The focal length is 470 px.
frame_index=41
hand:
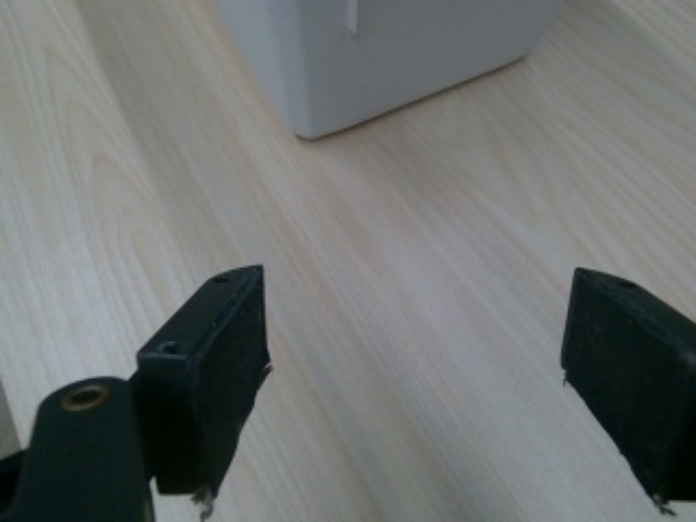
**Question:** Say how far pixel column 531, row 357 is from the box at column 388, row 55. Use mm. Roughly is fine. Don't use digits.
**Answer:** One hundred fifty-two millimetres

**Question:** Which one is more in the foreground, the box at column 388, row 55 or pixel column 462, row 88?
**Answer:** The box at column 388, row 55

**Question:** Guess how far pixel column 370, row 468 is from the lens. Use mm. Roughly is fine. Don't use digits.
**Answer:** One hundred eighty-seven millimetres

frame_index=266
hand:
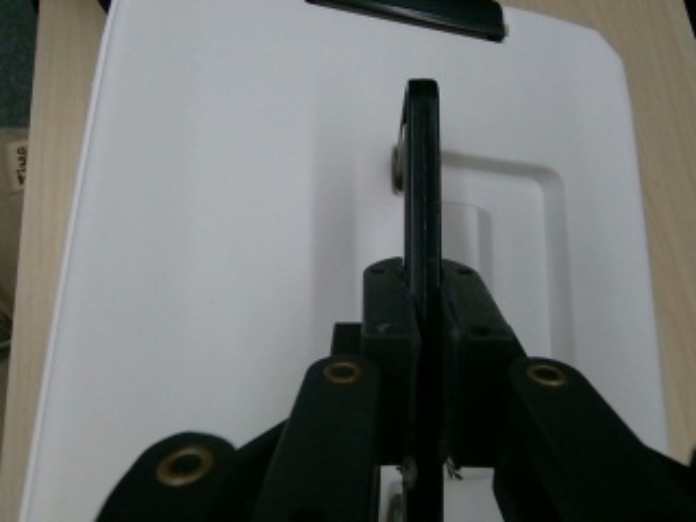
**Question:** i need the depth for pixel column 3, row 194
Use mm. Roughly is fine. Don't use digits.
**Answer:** Four hundred twenty-four millimetres

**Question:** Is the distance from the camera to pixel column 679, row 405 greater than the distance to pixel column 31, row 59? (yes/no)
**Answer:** No

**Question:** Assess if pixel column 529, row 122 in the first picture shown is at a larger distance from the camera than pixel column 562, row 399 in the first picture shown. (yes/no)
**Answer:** Yes

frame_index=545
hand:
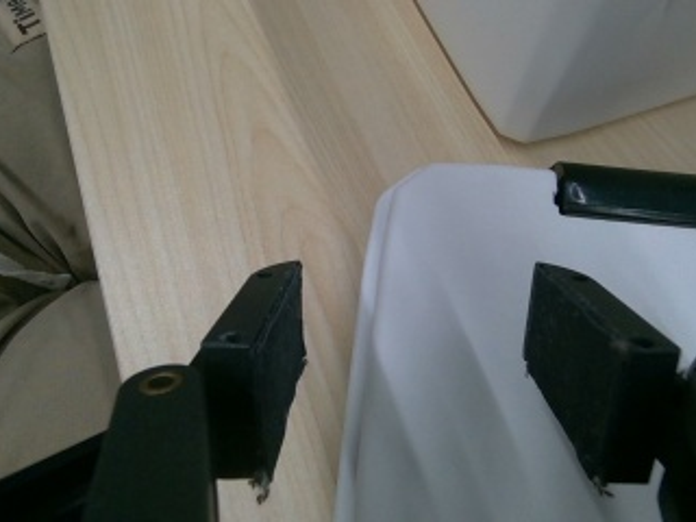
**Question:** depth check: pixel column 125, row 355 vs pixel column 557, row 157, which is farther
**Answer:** Pixel column 557, row 157

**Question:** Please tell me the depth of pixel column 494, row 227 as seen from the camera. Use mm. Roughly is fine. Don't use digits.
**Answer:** One hundred forty-five millimetres

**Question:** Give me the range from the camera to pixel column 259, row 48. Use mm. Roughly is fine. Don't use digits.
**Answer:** Two hundred five millimetres

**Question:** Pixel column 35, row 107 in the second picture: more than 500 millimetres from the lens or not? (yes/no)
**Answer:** No

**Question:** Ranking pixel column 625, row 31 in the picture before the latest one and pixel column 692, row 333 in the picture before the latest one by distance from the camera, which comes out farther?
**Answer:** Pixel column 625, row 31 in the picture before the latest one

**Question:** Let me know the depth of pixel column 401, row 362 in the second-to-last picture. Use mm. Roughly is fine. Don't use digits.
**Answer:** Seventy-seven millimetres

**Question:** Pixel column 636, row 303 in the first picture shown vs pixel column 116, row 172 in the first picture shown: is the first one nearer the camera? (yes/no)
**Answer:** Yes

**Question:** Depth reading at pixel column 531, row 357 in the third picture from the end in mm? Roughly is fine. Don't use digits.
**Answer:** Two hundred five millimetres

